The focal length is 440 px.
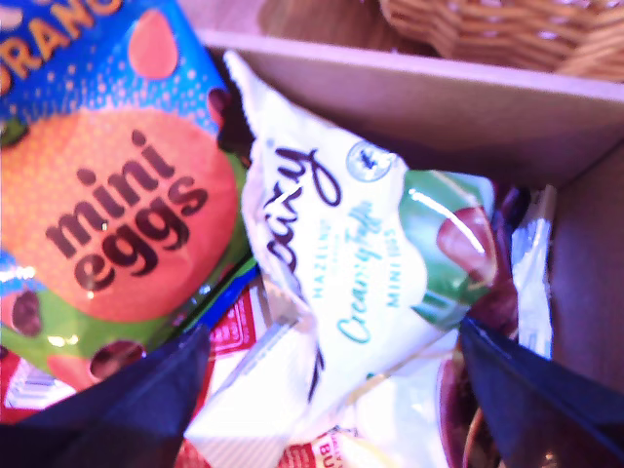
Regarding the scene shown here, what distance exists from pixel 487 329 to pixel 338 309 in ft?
0.145

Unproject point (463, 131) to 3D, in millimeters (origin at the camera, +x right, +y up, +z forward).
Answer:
(44, 33, 136)

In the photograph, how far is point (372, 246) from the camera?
0.116 metres

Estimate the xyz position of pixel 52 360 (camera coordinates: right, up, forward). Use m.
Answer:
(-0.077, -0.035, 0.127)

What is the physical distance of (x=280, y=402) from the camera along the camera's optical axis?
116mm

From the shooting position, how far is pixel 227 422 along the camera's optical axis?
0.113m

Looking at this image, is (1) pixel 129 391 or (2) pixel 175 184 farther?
(2) pixel 175 184

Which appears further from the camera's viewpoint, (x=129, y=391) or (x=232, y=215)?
(x=232, y=215)

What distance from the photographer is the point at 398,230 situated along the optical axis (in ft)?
0.384

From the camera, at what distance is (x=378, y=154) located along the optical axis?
0.124 metres

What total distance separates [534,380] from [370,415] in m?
0.058

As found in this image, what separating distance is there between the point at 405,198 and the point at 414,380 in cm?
5.8

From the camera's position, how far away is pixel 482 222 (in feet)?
0.380

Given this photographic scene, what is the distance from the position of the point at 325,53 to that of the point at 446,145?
0.052 m

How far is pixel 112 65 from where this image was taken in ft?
0.381

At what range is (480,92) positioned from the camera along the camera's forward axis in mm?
117

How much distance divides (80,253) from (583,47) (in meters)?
0.164

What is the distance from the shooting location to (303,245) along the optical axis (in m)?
0.117

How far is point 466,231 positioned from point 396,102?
0.044 metres

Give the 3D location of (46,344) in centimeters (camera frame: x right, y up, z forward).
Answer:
(-7.7, -3.0, 12.5)

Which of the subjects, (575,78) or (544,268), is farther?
(544,268)
